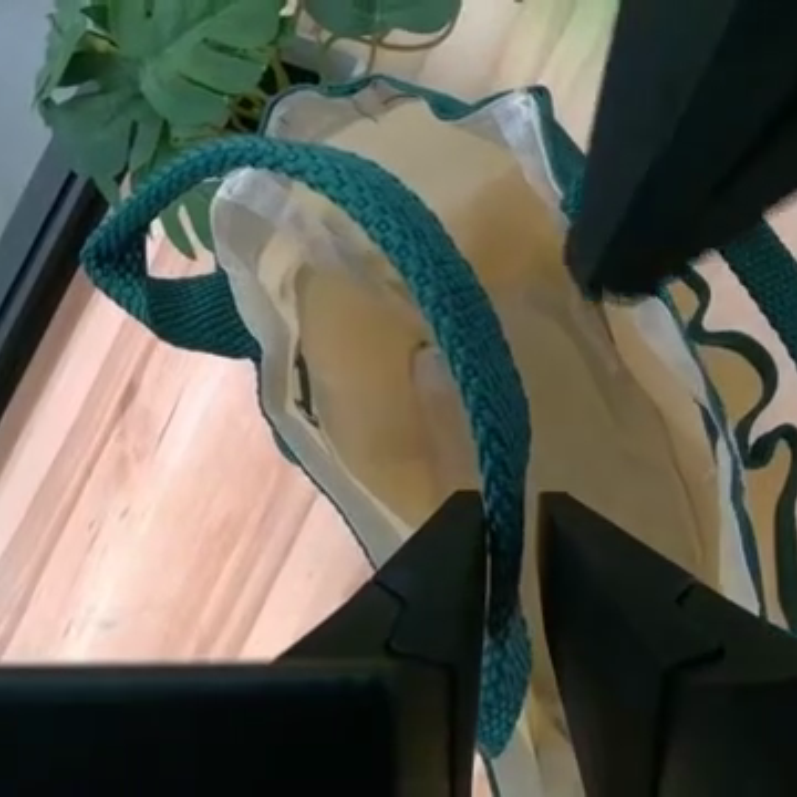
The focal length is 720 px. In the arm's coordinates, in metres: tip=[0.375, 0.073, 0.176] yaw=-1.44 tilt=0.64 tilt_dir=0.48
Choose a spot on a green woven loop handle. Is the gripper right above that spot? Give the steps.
Green woven loop handle: pixel (497, 492)
Spot straight below the gripper: (514, 529)
Error right in the image ≈ 0.000 m
Error up in the image ≈ 0.004 m
Image right, in the arm's axes = (cos(yaw), sin(yaw)) = (cos(-1.44), sin(-1.44)) = (0.130, -0.991)
Image up, in the arm's axes = (-sin(yaw), cos(yaw)) = (0.991, 0.130)
Move = error right · image right + error up · image up = 0.000 · (0.130, -0.991) + 0.004 · (0.991, 0.130) = (0.004, 0.001) m
New position = tip + move = (0.375, 0.073) + (0.004, 0.001) = (0.379, 0.074) m
Length of the move = √(0.004² + 0.001²) = 0.004 m
Lined up (within 0.02 m)? 0.004 < 0.02, so yes
